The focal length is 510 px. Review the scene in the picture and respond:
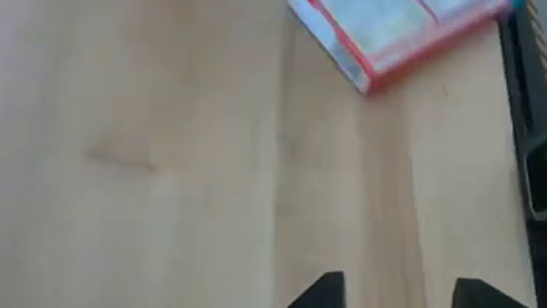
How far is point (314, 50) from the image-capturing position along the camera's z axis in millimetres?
299

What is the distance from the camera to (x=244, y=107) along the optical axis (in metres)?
0.278

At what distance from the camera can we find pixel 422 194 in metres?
0.270

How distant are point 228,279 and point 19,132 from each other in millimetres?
119

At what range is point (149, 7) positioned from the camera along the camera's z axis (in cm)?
29.6

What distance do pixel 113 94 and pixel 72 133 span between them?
28mm

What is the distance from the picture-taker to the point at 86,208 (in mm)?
246

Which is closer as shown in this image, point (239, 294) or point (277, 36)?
point (239, 294)

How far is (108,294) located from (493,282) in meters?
0.191

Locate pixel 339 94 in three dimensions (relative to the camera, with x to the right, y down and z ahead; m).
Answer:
(0.038, -0.033, 0.290)

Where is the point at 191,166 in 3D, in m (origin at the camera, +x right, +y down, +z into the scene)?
(-0.039, 0.007, 0.261)

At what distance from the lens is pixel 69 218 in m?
0.244

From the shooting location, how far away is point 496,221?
0.269m

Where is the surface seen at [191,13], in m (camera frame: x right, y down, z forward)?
(-0.043, -0.076, 0.298)

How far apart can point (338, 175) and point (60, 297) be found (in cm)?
14.2

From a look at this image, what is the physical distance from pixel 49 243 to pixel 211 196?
73mm

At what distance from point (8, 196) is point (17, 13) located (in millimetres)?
97

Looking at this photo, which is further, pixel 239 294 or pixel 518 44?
pixel 518 44

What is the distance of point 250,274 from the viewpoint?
242mm

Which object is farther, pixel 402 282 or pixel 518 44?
pixel 518 44

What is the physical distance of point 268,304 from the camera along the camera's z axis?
0.237 meters
